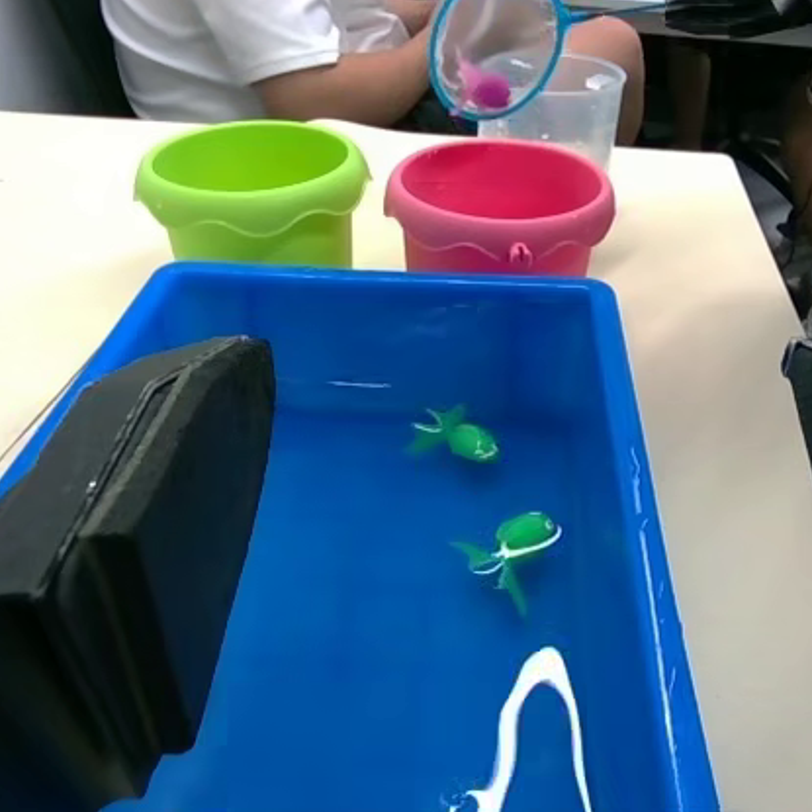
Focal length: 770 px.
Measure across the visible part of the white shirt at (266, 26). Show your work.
Real span ≈ 34.4 cm
Endpoints: (108, 26), (402, 26)
Span in the image = 402 − 108 = 294 px
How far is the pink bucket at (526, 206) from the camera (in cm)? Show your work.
Real span ≈ 10.8 cm
Endpoints: (386, 203), (613, 209)
Span in the image = √((613 − 386)² + (209 − 203)²) = 227 px
Distance = focal length × real span / span in the image = 770 × 10.8 / 227 = 36.6 cm
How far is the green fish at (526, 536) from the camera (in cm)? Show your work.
Real span ≈ 2.8 cm
Endpoints: (494, 573), (545, 516)
Span in the image = √((545 − 494)² + (573 − 516)²) = 76 px
Distance = focal length × real span / span in the image = 770 × 2.8 / 76 = 28.4 cm
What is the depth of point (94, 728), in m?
0.06
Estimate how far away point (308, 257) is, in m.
0.38
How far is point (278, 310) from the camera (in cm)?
32.8
